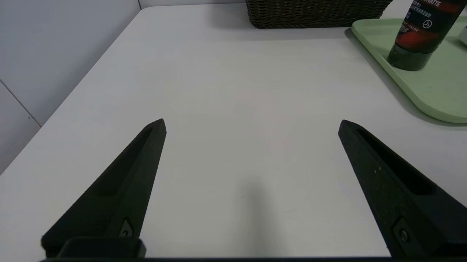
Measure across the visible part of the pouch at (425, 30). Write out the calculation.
Actual span ≈ 5.3 cm
Edges: (405, 17), (441, 41)
Span in pixels = √((441 - 405)² + (41 - 17)²) = 43 px
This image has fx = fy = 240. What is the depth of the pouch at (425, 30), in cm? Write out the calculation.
Distance = focal length · actual span / span in pixels = 240 · 5.3 / 43 = 29.6 cm
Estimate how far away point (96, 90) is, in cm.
31.9
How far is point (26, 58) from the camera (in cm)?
28.1
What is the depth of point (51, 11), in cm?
31.7
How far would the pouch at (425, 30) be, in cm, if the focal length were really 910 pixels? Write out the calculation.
Distance = focal length · actual span / span in pixels = 910 · 5.3 / 43 = 112.2 cm
